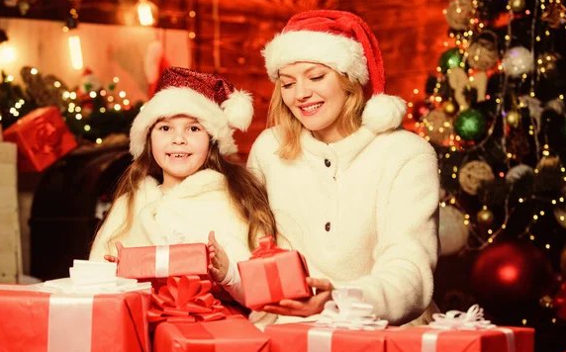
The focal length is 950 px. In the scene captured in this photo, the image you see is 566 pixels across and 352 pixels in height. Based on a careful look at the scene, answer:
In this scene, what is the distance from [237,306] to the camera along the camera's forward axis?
2704 mm

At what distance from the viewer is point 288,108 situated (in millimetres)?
3034

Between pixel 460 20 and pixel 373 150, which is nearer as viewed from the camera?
pixel 373 150

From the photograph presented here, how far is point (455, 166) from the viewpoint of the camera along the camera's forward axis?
208 inches

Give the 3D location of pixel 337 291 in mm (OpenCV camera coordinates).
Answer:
(124, 260, 2132)

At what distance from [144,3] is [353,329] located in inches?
185

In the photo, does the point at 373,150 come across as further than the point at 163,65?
No

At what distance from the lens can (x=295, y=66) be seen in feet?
9.50

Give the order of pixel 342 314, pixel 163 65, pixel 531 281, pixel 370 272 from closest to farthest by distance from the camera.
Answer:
1. pixel 342 314
2. pixel 370 272
3. pixel 531 281
4. pixel 163 65

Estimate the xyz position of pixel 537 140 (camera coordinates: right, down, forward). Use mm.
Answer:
(1403, -193, 5202)

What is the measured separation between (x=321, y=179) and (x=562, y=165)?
257 centimetres

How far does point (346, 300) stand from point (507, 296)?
120 inches

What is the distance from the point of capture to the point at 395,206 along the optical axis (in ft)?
9.03

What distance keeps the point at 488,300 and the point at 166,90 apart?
2.66 m

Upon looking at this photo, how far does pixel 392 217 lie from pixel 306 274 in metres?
0.64

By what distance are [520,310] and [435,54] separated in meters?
2.68

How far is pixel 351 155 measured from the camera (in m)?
2.89

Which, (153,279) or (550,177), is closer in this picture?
(153,279)

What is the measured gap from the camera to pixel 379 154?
287 cm

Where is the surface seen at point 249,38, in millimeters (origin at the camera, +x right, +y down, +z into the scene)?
(-259, -1079, 7394)

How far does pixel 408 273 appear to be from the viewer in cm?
255

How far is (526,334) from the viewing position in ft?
6.69

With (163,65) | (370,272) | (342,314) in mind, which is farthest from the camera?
(163,65)
